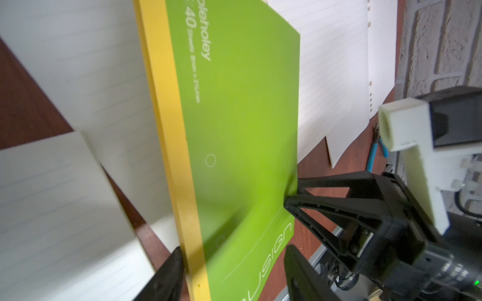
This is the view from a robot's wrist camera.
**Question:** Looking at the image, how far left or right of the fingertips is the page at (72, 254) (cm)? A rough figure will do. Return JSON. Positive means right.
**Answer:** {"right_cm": -7}

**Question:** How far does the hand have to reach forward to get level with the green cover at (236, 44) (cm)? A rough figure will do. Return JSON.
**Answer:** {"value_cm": 4}

